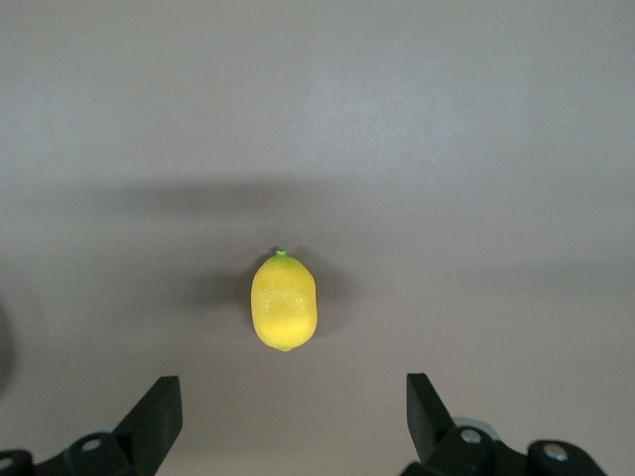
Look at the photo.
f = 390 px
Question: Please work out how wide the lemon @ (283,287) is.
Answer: Roughly 5.6 cm.

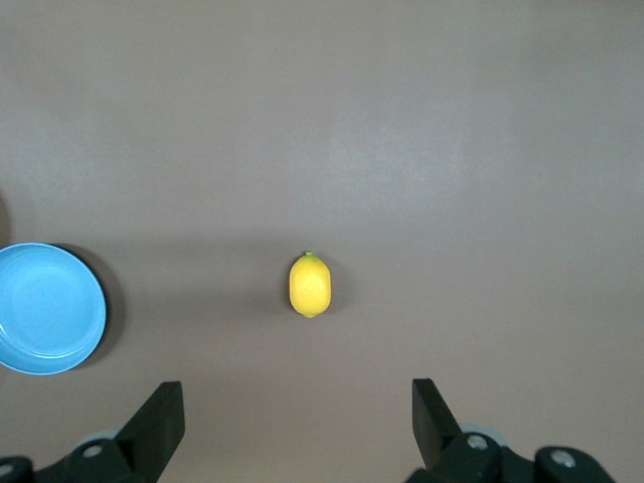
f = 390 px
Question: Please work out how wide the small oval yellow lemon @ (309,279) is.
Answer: Roughly 5.8 cm.

